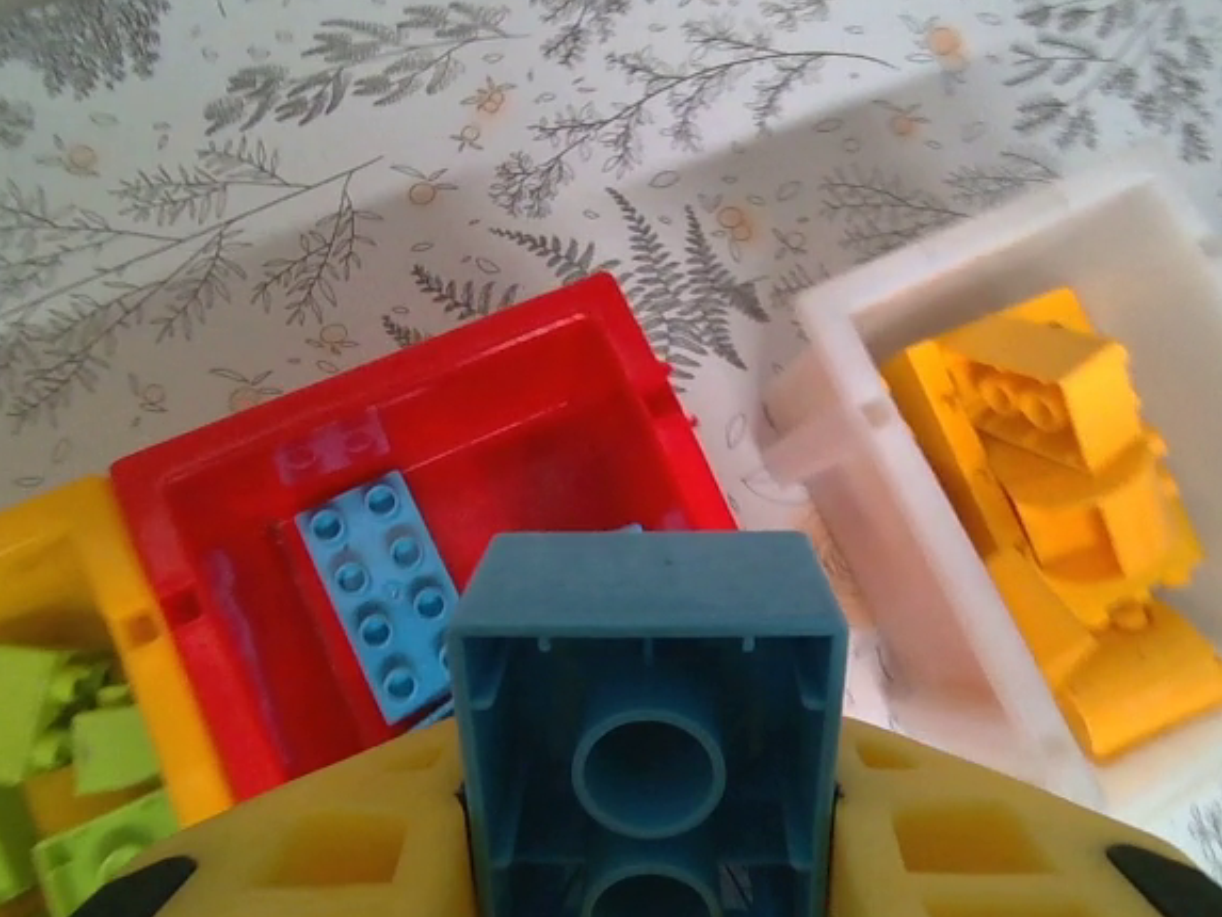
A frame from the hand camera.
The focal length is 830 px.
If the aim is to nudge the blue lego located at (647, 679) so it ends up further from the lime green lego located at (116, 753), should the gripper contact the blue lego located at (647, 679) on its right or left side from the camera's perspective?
left
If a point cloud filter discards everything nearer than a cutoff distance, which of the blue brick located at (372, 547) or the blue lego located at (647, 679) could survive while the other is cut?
the blue brick
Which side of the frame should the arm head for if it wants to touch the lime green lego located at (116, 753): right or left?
left
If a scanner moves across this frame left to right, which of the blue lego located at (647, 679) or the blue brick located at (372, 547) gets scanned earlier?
the blue brick
